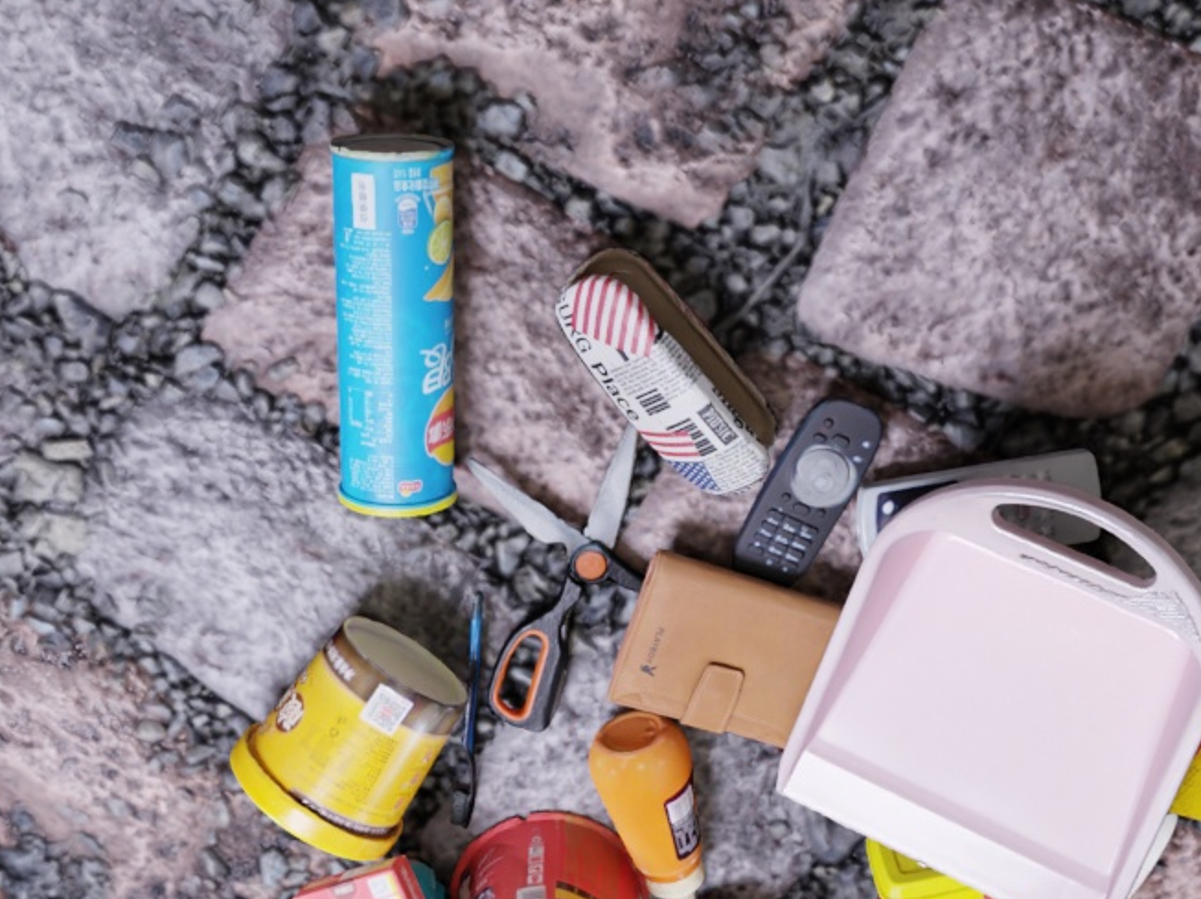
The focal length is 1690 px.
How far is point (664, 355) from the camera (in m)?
0.946
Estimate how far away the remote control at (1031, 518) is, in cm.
103.7
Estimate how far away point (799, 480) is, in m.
1.027
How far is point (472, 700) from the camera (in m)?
1.087
